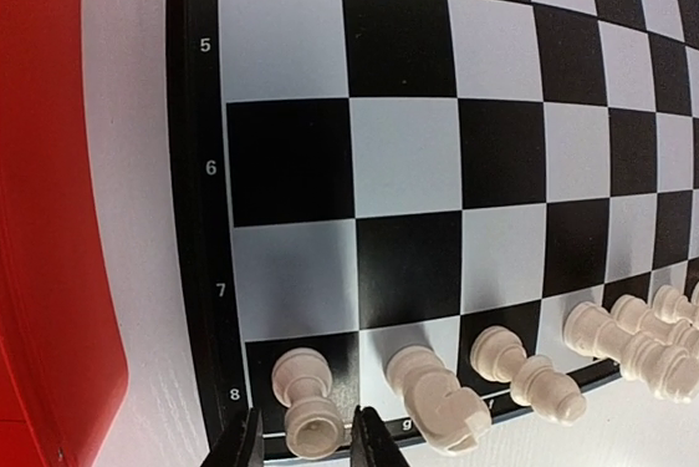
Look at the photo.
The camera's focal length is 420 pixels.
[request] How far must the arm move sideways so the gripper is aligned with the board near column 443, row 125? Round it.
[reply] right: 4 centimeters
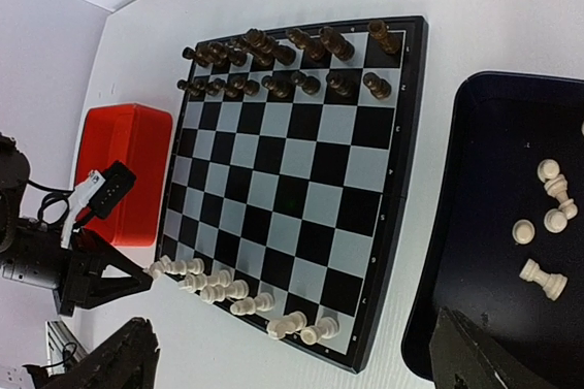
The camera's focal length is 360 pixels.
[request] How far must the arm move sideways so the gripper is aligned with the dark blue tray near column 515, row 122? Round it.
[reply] right: 15 centimeters
